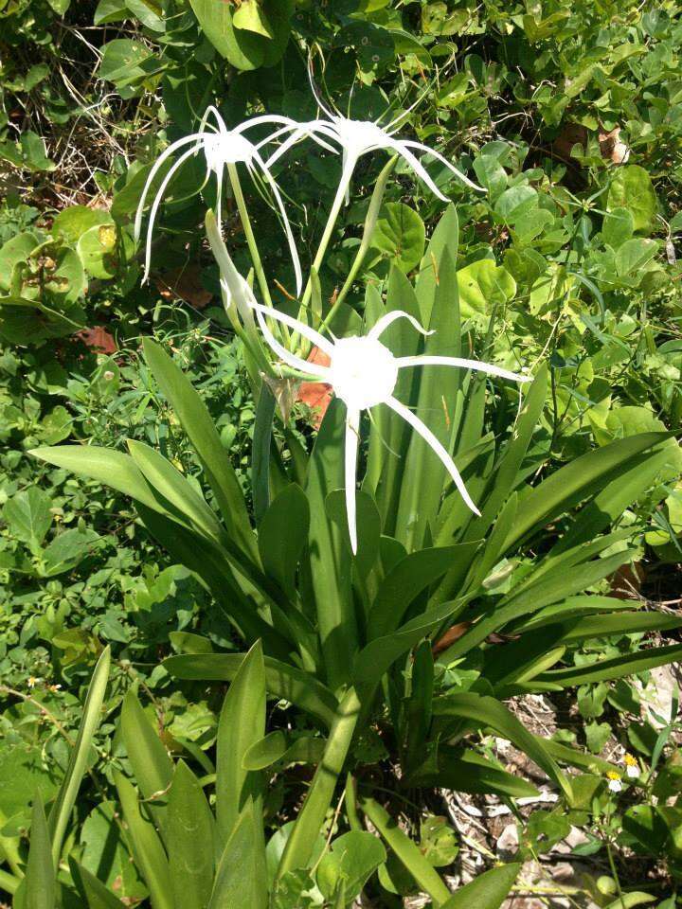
Work out how far the flower center cup at pixel column 362, row 372 is from the long green leaf at pixel column 432, row 412. (in cm) Answer in JSON. Answer: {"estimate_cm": 31.1}
Which is nearer to the camera, would you say: the flower center cup at pixel column 362, row 372 or the long green leaf at pixel column 432, row 412? Answer in JSON. Answer: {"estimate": "flower center cup"}
The spot at column 14, row 629 and the white spider lily flower at pixel column 368, row 385: which is further from the camera? Answer in JSON. Answer: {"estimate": "spot at column 14, row 629"}
Depth to the spot at column 162, row 692, please. (in cm) Answer in JSON. Answer: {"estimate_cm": 125.3}
